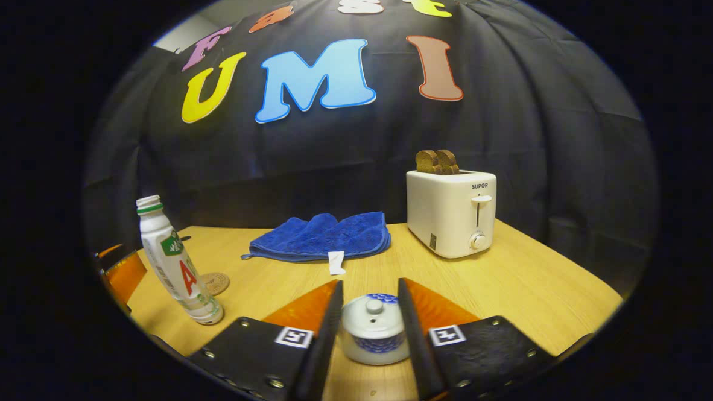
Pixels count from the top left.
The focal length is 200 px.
Q: Range to pixel x=285, y=323? (Unit: m)
A: Its depth is about 0.079 metres.
Q: From the camera, how far is pixel x=358, y=215? (Unit: m)
A: It's 0.474 metres away.
Q: How distant is pixel x=358, y=215 from pixel x=339, y=204? (Unit: m)
A: roughly 0.088 metres
